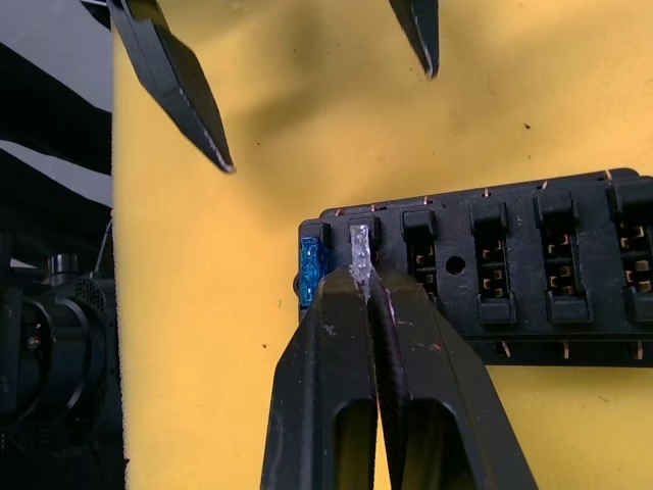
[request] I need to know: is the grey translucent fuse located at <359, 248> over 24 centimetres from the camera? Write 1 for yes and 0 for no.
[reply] 0
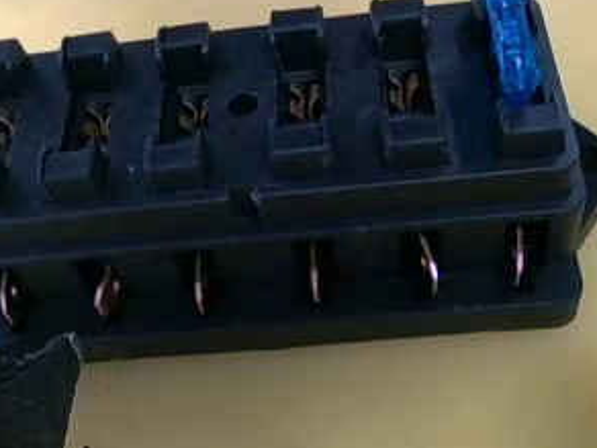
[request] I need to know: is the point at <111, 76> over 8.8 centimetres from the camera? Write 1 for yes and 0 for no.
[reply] 1
